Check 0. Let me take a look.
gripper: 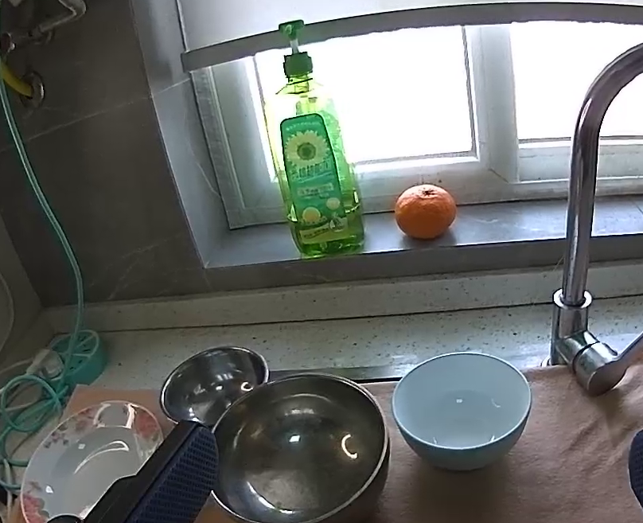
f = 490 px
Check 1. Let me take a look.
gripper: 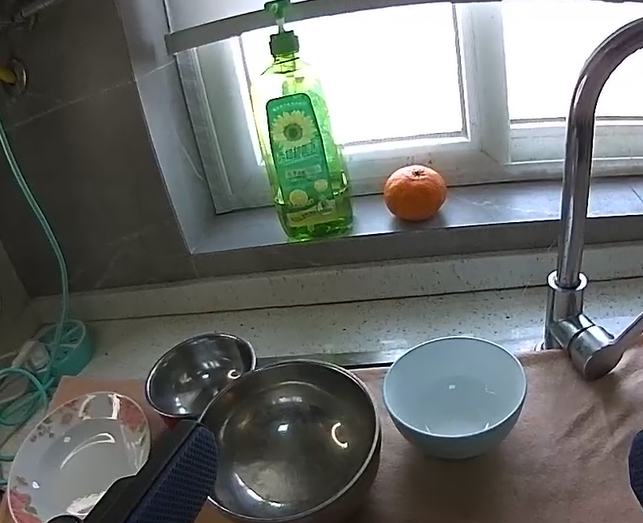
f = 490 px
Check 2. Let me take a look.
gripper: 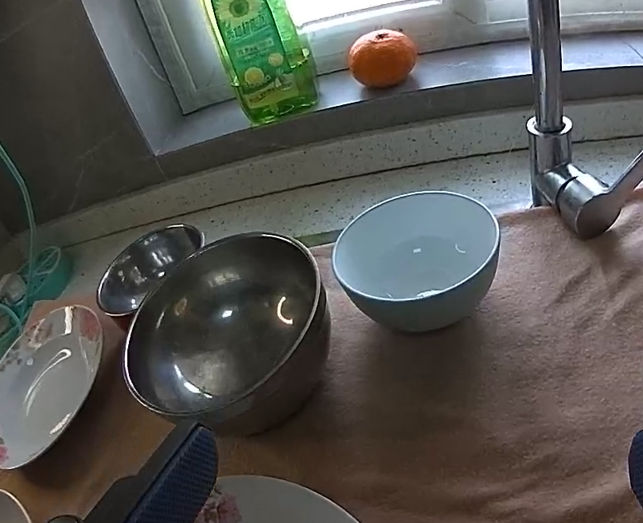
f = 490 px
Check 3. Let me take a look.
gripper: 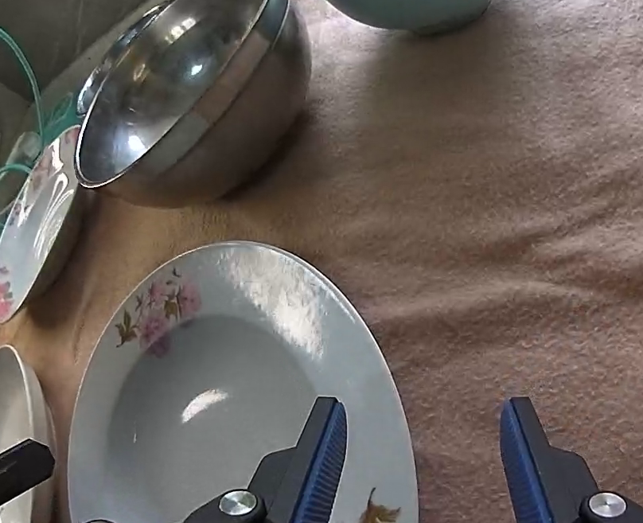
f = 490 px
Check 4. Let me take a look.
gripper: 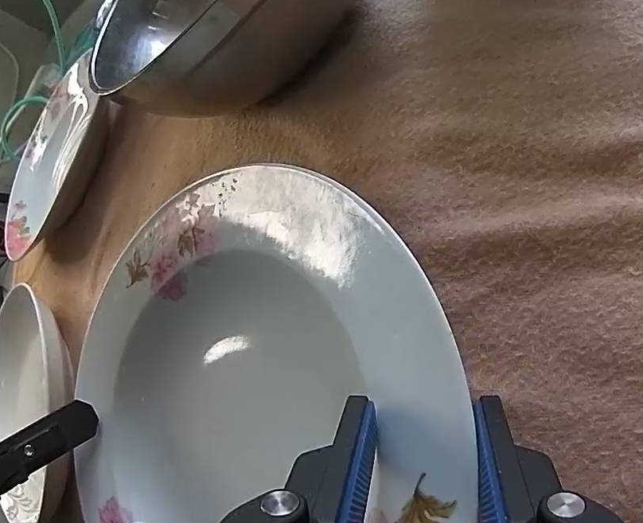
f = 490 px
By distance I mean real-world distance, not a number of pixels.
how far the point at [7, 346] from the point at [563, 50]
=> Somewhere around 17.0 in.
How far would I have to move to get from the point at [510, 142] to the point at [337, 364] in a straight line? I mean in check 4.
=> It comes to 3.5 in.
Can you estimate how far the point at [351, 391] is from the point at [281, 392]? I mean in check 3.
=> About 1.5 in, straight-line.
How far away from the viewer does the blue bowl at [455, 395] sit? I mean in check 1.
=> Roughly 15.0 in from the viewpoint.
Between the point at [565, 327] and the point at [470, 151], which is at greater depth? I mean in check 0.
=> Looks like the point at [470, 151].
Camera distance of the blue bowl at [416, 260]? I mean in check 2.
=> Estimated at 13.4 in.
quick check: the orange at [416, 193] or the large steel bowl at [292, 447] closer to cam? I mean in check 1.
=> It looks like the large steel bowl is nearer.
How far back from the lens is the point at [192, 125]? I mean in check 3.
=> I'd estimate 7.4 in.
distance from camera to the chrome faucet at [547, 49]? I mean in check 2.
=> Estimated at 11.7 in.
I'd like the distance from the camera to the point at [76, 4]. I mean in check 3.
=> Depth: 20.4 in.
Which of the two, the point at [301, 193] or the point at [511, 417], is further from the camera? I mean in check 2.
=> I'd go with the point at [301, 193].
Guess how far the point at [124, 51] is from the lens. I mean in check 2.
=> Close to 21.3 in.
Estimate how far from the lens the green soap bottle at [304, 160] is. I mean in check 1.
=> Roughly 21.4 in from the viewpoint.
